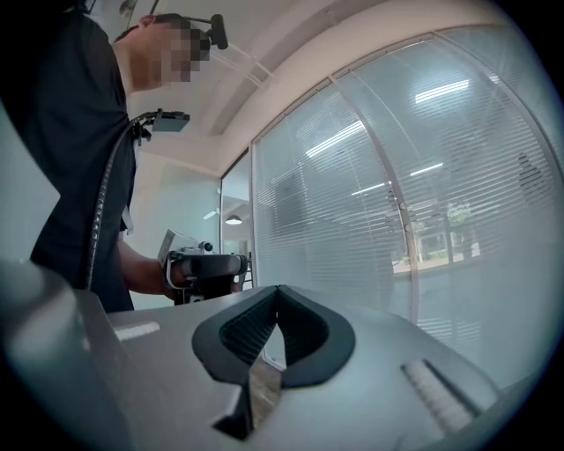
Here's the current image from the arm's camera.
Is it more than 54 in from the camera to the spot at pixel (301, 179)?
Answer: No.
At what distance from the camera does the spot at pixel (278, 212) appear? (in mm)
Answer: 1146 mm or so.
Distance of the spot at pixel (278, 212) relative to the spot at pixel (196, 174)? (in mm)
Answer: Somewhere around 1946 mm.
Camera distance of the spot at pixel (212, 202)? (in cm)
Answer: Around 219.5 cm.
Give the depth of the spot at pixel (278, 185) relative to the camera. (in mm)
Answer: The spot at pixel (278, 185) sits about 1175 mm away.
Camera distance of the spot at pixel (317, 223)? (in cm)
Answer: 86.8 cm.
